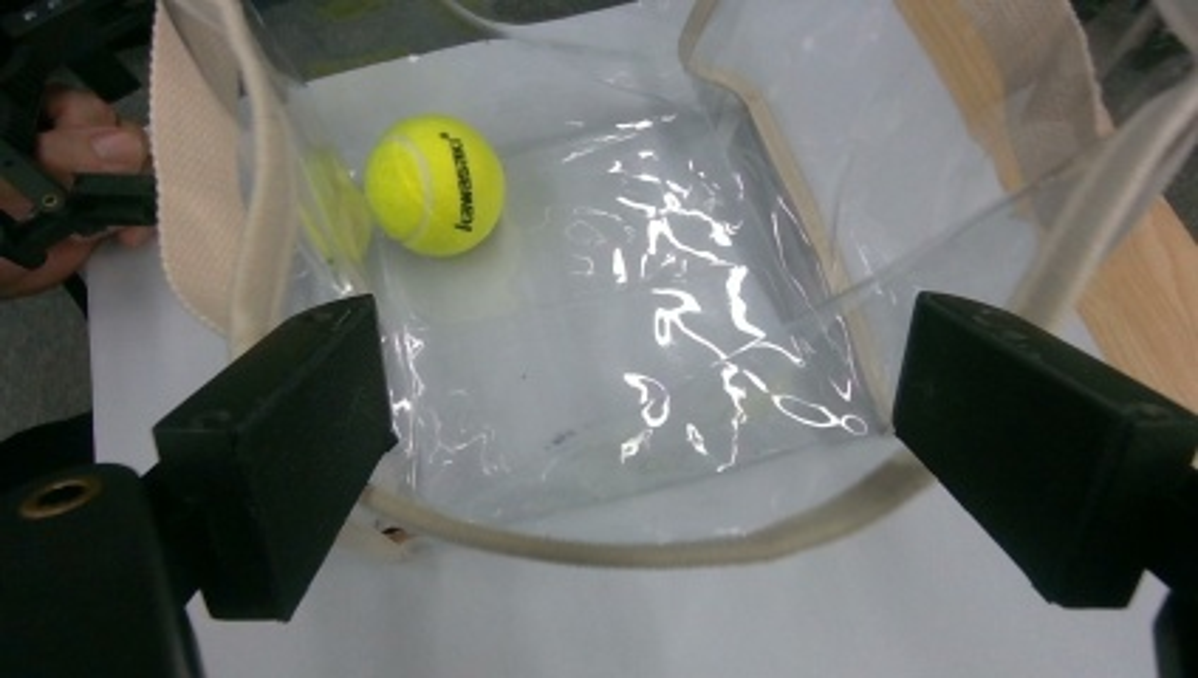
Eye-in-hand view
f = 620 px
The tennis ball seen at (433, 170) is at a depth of 28 cm.
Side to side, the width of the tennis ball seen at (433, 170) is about 6 cm.
